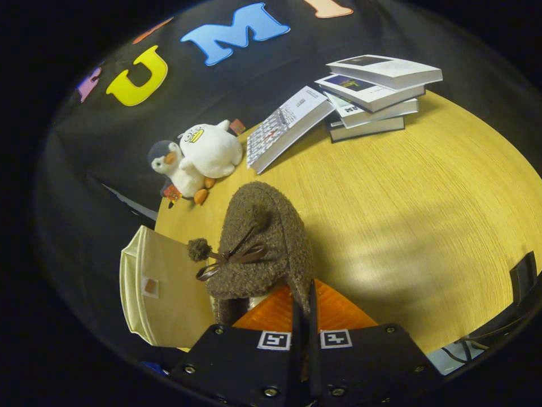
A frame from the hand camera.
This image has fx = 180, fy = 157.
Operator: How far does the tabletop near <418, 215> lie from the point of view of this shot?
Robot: 20.4 cm.
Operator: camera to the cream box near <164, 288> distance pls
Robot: 25.2 cm.
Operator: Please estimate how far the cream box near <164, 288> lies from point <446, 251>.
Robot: 44.4 cm.
